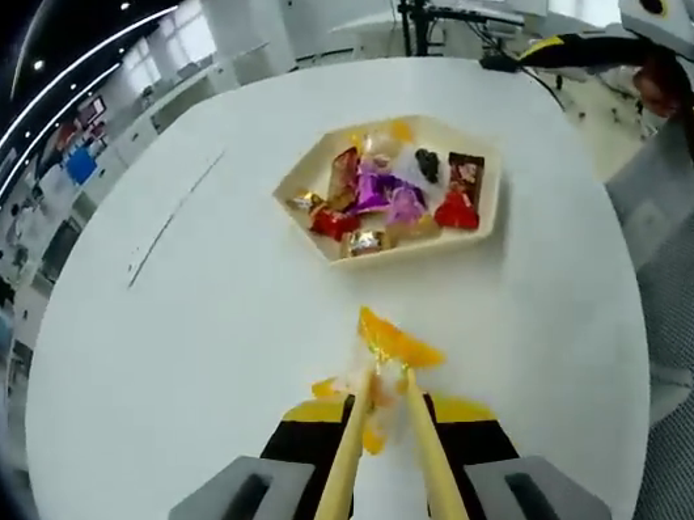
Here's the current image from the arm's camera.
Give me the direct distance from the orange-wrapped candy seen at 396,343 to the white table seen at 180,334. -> 21.6 centimetres
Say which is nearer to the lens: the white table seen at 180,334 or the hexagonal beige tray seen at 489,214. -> The hexagonal beige tray
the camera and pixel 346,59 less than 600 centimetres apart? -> Yep
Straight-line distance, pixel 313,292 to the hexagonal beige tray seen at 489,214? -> 15.0 centimetres
